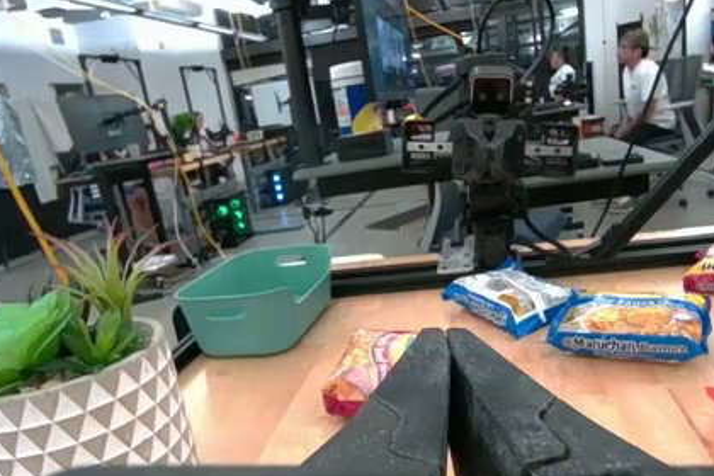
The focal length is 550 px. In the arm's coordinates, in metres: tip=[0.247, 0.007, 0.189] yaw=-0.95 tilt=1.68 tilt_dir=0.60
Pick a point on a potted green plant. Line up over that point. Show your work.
Potted green plant: pixel (53, 368)
Where the gripper would land: below the picture
Offset right in the picture ≈ -0.231 m
Offset up in the picture ≈ 0.203 m
Picture right, in the arm's axes = (cos(yaw), sin(yaw)) = (cos(-0.95), sin(-0.95)) = (0.582, -0.813)
Picture up, in the arm's axes = (-sin(yaw), cos(yaw)) = (0.813, 0.582)
Move = offset right × picture right + offset up × picture up = -0.231 × (0.582, -0.813) + 0.203 × (0.813, 0.582) = (0.031, 0.306) m
Goal = tip + move = (0.247, 0.007) + (0.031, 0.306) = (0.278, 0.313) m
Distance to move = √(0.031² + 0.306²) = 0.308 m
Lined up to begin with (within 0.02 m)? 0.308 ≥ 0.02, so no
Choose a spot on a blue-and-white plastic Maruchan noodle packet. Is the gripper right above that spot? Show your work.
Blue-and-white plastic Maruchan noodle packet: pixel (636, 327)
Where the gripper would land: below the picture
Offset right in the picture ≈ 0.175 m
Offset up in the picture ≈ 0.353 m
Picture right, in the arm's axes = (cos(yaw), sin(yaw)) = (cos(-0.95), sin(-0.95)) = (0.582, -0.813)
Picture up, in the arm's axes = (-sin(yaw), cos(yaw)) = (0.813, 0.582)
Move = offset right × picture right + offset up × picture up = 0.175 × (0.582, -0.813) + 0.353 × (0.813, 0.582) = (0.389, 0.063) m
Goal = tip + move = (0.247, 0.007) + (0.389, 0.063) = (0.636, 0.070) m
Distance to move = √(0.389² + 0.063²) = 0.394 m
Lined up (within 0.02 m)? 0.394 ≥ 0.02, so no
